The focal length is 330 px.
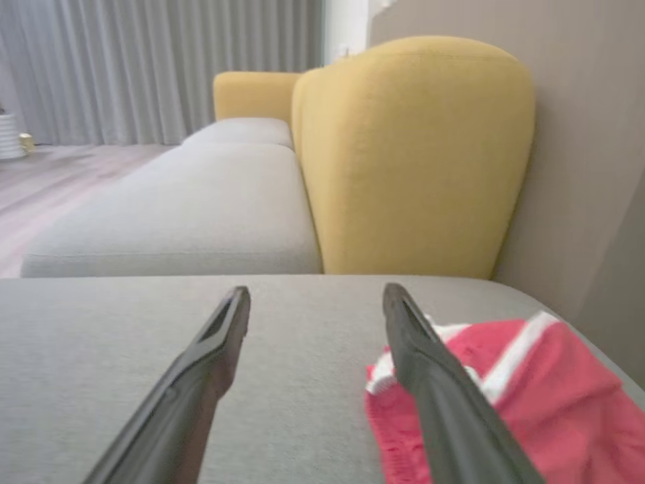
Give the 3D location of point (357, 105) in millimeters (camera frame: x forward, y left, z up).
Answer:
(505, -50, 200)

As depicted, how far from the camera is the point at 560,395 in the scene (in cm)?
18.4

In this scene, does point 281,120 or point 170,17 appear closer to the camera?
point 281,120

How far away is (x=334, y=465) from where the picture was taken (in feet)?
0.689

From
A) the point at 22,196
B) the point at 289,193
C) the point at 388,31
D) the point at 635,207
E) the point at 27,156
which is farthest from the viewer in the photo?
the point at 27,156

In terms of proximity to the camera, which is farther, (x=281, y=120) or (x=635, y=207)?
(x=281, y=120)

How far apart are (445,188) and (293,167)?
29.78 inches

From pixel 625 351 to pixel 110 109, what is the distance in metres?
4.216

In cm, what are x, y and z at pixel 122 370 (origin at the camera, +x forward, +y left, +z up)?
(26.9, 17.2, -11.0)

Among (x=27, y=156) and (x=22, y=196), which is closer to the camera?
(x=22, y=196)

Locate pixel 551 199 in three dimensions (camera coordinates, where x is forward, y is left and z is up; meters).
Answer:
(0.514, -0.347, 0.063)

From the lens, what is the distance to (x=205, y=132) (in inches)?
73.89

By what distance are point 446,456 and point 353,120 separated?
499 millimetres

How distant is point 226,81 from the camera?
2.649 meters

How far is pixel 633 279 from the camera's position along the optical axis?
1.425ft

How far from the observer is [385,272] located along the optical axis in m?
0.579

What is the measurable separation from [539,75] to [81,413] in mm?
726

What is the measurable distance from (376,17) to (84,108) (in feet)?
10.781

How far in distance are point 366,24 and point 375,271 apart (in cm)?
155.6

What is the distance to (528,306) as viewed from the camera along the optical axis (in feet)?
1.436

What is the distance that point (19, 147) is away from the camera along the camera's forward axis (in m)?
2.821

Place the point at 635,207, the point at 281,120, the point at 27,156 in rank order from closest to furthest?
the point at 635,207, the point at 281,120, the point at 27,156

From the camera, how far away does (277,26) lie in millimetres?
3305
